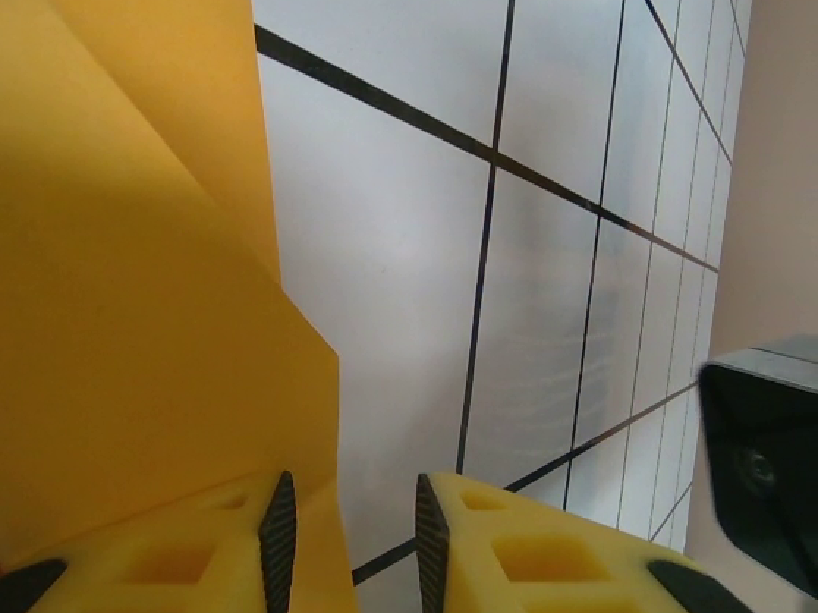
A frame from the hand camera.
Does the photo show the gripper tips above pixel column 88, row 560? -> Yes.
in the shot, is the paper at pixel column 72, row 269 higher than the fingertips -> Yes.
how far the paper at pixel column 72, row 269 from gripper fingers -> Something like 5.6 centimetres.
